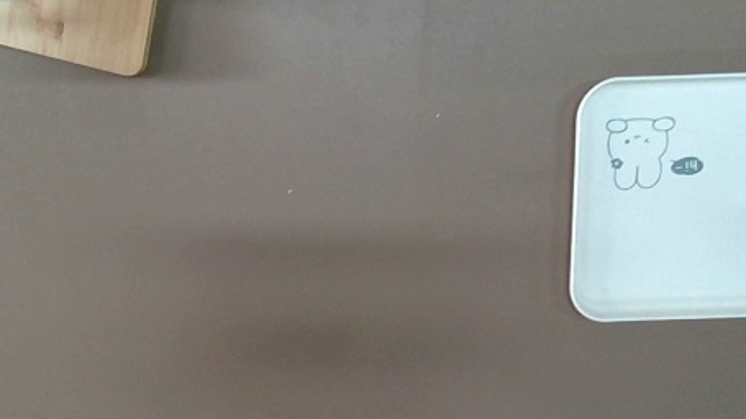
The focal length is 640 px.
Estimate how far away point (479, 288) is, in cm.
59.0
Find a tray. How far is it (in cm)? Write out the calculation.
Location: (723, 198)
Opposite edges: (716, 75), (725, 316)
Size in pixels = √((725 − 716)² + (316 − 75)²) = 241 px
True size ≈ 22.0 cm
Distance = focal length × true size ÷ size in pixels = 640 × 22.0 ÷ 241 = 58.4 cm
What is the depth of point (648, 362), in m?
0.60
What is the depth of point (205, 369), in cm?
61.3
